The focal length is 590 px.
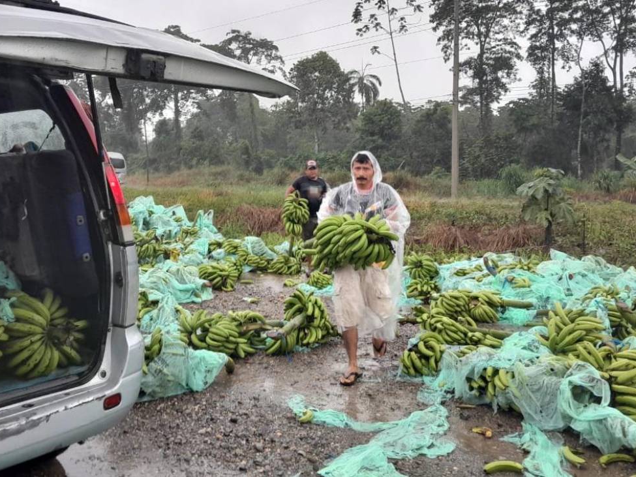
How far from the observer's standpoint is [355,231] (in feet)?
15.1

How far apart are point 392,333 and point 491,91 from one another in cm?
2558

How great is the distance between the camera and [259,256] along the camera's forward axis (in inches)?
390

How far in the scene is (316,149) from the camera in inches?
1308

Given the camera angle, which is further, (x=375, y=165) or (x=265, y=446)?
(x=375, y=165)

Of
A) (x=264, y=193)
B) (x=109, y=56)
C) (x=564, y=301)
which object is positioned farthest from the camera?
(x=264, y=193)

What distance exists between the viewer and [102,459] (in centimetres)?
356

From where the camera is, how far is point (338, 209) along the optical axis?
5.32 meters

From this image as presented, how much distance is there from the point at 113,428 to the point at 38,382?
4.88 ft

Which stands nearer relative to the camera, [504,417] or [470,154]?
[504,417]

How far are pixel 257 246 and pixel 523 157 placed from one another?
1807cm

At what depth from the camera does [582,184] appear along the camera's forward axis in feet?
64.4

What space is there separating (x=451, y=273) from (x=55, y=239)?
6.09 m

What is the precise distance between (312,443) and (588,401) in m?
1.78

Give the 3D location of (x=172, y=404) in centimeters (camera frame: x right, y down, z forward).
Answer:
(-108, 122, 434)

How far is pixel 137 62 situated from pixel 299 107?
32.3m

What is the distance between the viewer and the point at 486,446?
3799 mm

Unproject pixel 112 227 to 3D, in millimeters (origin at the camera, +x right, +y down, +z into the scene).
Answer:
(-1032, -56, 2935)

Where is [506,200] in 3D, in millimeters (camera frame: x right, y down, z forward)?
(5821, -1192, 18776)

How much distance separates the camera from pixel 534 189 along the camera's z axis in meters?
10.4

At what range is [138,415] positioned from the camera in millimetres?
4139

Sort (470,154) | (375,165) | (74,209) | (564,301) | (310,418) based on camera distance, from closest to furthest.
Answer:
1. (74,209)
2. (310,418)
3. (375,165)
4. (564,301)
5. (470,154)
